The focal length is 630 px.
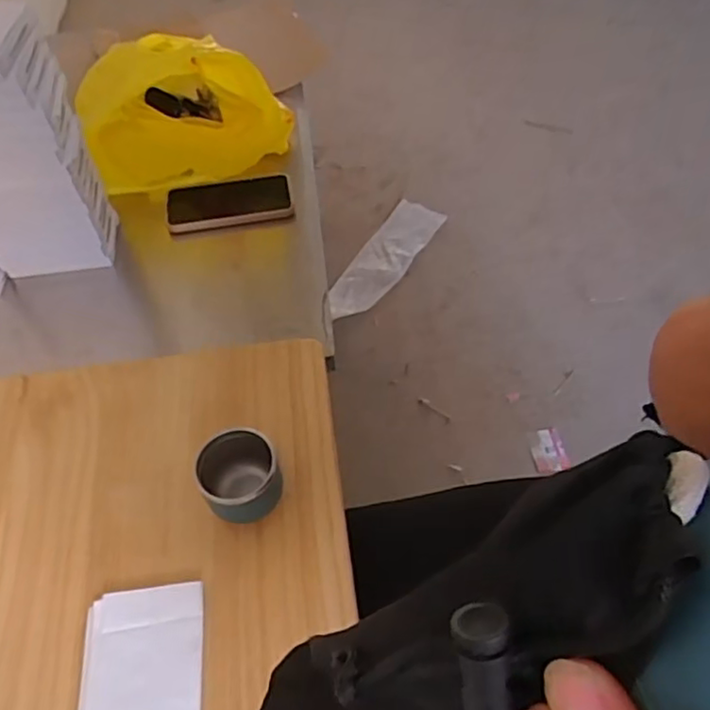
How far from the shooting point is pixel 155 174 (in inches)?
36.64

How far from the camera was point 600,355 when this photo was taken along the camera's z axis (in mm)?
1280

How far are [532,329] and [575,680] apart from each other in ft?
4.185

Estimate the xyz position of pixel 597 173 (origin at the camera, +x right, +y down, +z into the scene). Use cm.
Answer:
(60.2, -45.2, 156.5)

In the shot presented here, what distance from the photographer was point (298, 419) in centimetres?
59.4

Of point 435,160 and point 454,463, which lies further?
point 435,160

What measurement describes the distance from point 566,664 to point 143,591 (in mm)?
431

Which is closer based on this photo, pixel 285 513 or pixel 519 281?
pixel 285 513

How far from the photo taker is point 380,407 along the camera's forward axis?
3.956 ft

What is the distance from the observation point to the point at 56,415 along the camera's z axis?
0.587 m

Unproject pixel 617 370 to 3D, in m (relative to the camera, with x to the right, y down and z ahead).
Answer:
(0.518, 0.031, 1.241)

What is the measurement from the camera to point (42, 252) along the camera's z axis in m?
0.754

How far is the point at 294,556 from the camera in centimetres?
50.9

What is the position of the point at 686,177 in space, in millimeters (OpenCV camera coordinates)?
(781, -419, 1482)

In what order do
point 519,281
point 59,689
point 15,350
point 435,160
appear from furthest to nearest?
point 435,160 → point 519,281 → point 15,350 → point 59,689

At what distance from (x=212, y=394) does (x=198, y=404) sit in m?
0.016

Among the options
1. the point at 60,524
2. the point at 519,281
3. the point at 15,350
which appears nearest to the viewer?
the point at 60,524

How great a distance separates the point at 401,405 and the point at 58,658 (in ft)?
2.718

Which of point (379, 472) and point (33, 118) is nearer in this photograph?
point (33, 118)

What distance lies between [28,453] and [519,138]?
150.3cm

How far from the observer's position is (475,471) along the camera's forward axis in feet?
3.714

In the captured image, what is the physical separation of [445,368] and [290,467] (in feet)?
2.466

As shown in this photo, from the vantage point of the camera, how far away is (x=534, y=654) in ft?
0.413
